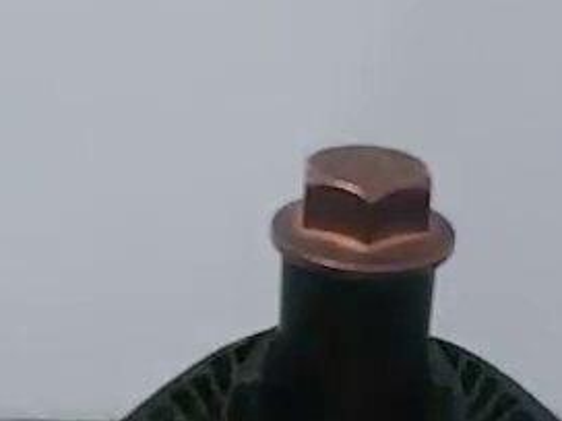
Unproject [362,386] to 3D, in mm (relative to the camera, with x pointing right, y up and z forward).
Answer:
(10, -21, 114)

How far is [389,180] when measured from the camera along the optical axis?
0.11 metres

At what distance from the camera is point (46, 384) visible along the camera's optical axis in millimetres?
537

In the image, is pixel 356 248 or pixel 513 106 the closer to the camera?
pixel 356 248

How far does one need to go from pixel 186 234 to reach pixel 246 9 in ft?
0.41

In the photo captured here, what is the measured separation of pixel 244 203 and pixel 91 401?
14.7 cm

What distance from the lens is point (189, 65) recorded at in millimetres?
468

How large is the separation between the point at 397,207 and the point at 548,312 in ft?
1.31

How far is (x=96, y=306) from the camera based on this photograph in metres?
0.52

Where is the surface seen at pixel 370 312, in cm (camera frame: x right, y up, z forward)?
(1.1, -1.2, 11.0)

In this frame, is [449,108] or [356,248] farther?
[449,108]

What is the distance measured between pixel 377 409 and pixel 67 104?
39.4 centimetres

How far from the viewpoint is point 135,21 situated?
464mm

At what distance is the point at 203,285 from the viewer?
0.51m

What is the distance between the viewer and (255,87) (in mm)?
466

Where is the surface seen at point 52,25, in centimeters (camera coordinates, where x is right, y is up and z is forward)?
(-11.2, 9.1, 47.1)

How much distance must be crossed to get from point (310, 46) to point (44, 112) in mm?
140

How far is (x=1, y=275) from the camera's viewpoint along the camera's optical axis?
0.52 m

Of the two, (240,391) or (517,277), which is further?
(517,277)

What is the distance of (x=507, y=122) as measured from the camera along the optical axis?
44.9 centimetres

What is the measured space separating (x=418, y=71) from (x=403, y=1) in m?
0.04
